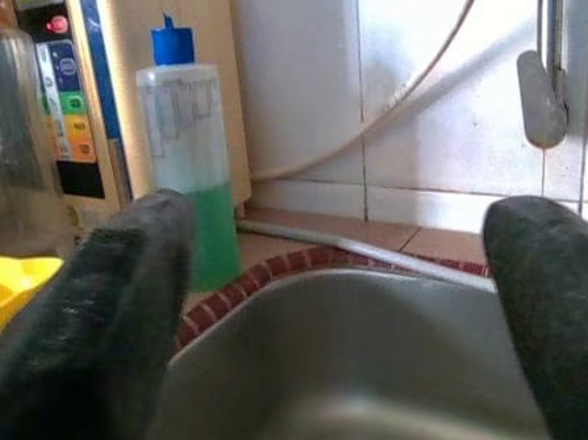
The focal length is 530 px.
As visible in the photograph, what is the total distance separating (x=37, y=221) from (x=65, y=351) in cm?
43.8

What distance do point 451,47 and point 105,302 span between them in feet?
1.38

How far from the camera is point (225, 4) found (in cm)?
47.3

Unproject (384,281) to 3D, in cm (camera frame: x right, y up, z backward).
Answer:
(7.3, -4.9, -42.9)

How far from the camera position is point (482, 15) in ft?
1.33

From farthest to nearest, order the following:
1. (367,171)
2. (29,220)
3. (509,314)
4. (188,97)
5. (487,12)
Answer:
(367,171) → (29,220) → (487,12) → (188,97) → (509,314)

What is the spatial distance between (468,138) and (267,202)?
0.729ft

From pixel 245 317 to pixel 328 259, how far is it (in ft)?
0.29

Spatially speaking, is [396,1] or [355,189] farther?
[355,189]

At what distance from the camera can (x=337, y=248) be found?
46.3cm

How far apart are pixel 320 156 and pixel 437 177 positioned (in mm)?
113

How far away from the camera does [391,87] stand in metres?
0.46

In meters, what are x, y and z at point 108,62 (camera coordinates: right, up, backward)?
(-0.137, 0.117, -0.382)

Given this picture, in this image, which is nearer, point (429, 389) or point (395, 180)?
point (429, 389)

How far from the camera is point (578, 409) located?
6.9cm

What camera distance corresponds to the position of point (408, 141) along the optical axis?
1.546 ft

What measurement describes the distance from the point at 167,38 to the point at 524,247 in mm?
331

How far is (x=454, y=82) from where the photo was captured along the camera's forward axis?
0.43 meters

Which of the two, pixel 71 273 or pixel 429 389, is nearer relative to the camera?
pixel 71 273

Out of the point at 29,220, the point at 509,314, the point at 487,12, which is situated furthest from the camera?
the point at 29,220

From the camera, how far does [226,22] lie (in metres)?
0.48

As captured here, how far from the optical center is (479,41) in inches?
16.25

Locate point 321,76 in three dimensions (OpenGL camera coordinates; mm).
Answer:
(26, 136, -493)
